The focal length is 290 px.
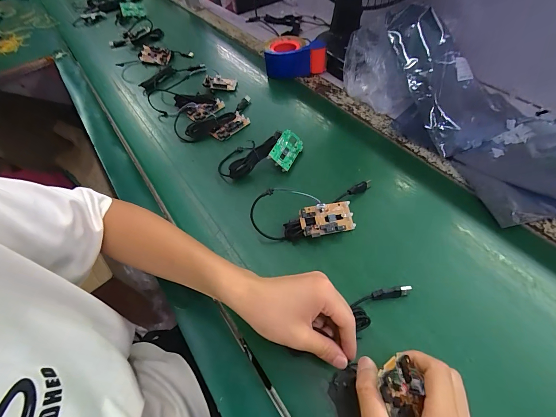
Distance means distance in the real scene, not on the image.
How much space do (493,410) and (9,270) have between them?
1.631ft

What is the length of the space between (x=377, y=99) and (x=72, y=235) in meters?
0.585

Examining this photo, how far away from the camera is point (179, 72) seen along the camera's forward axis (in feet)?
2.511

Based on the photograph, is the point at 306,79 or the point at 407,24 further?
the point at 306,79

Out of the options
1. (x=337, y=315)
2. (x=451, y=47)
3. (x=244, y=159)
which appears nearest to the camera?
(x=337, y=315)

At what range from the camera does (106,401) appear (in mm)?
316

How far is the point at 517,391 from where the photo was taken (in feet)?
1.016

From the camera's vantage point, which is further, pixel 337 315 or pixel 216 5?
pixel 216 5

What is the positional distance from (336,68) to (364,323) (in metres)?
0.602

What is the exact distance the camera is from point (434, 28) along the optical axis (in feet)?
1.787

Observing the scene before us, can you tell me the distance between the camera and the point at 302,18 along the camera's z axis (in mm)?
945

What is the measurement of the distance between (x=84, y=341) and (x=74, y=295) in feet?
0.173

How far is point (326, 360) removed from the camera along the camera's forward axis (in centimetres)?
29.0

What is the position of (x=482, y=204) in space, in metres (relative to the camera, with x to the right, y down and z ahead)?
(0.312, -0.006, 0.436)

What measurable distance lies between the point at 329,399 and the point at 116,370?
0.251 meters

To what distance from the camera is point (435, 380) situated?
0.782 ft

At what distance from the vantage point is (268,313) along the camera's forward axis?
0.281m

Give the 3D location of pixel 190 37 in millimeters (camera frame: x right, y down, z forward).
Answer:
(-347, -675, 1128)

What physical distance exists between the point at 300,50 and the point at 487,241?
0.544 m

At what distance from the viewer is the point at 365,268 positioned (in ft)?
1.328

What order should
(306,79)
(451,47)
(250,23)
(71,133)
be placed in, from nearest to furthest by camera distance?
(451,47) → (306,79) → (250,23) → (71,133)

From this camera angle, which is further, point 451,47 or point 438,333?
point 451,47

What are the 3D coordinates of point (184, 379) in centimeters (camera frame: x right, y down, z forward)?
(-13.9, 25.3, 42.3)
